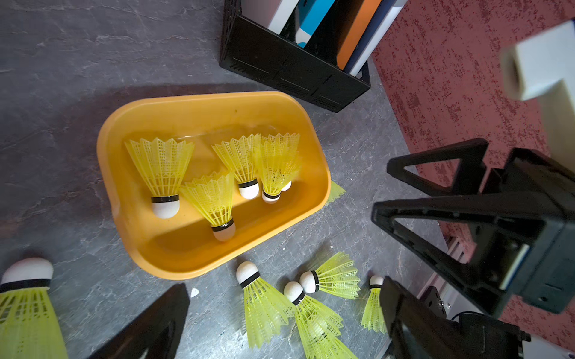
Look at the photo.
Reaching the shuttlecock at column 160, row 159 means the fingers travel 12.3 centimeters left, 1.4 centimeters up and 12.5 centimeters forward.
